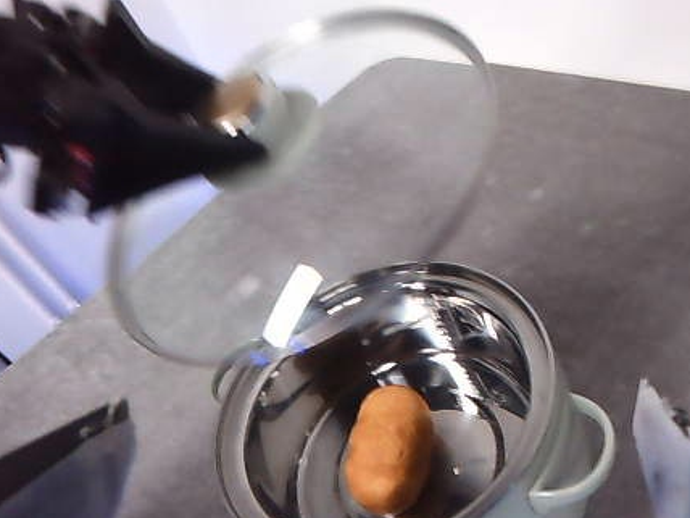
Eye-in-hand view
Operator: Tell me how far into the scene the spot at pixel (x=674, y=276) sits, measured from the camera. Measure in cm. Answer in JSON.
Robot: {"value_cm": 61.6}
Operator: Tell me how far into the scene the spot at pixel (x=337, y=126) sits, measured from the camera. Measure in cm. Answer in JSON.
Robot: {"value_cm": 101.1}
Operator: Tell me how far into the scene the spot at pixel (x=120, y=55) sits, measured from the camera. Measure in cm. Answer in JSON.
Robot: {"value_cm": 39.8}
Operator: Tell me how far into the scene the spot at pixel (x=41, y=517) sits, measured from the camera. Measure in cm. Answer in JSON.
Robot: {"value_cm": 10.0}
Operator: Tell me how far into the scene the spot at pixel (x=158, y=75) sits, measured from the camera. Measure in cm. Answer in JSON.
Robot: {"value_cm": 40.6}
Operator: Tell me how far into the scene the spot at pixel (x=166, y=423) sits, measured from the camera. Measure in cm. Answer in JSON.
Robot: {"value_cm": 73.3}
